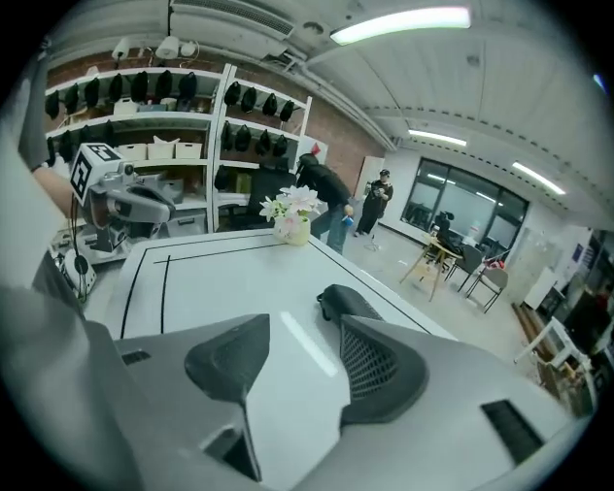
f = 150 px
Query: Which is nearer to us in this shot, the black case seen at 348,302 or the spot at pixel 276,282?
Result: black case seen at 348,302
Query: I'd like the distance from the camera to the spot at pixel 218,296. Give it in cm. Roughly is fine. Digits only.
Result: 24
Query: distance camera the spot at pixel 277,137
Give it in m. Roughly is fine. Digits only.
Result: 1.45
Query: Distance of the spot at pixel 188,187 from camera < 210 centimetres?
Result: yes
